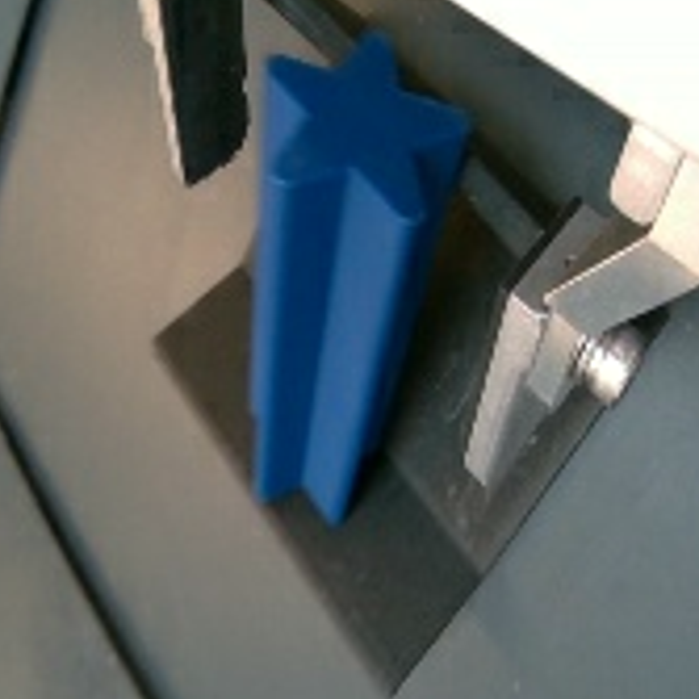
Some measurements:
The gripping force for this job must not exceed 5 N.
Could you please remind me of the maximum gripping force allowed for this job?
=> The maximum gripping force allowed is 5 N.
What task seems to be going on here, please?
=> Picking up or placing a peg
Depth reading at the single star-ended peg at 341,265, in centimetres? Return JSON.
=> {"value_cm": 14.2}
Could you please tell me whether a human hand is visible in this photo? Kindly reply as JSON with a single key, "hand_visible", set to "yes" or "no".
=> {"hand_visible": "no"}
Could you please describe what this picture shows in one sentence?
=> A blue, star-shaped peg stands on a dark patch of a grey surface, with dark and metallic gripper parts on either side of it.
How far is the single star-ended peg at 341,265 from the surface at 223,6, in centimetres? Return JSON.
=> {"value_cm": 4.9}
